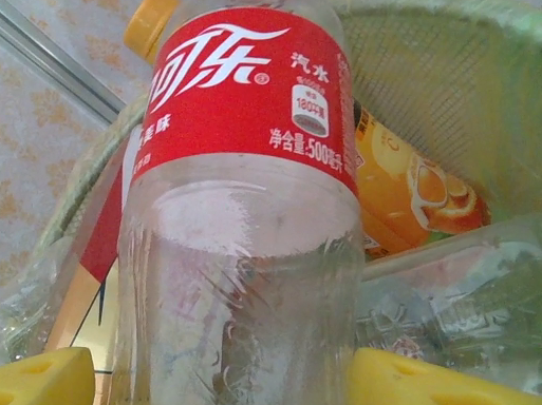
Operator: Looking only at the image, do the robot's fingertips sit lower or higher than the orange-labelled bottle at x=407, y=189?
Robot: lower
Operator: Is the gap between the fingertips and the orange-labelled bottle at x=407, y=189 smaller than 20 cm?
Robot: yes
